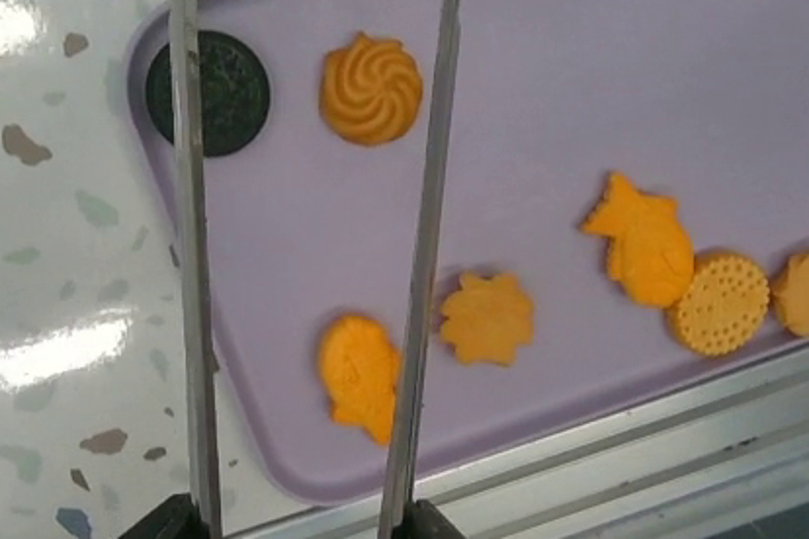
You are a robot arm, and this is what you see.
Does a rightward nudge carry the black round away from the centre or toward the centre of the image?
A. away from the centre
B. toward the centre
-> B.
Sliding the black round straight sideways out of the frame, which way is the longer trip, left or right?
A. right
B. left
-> A.
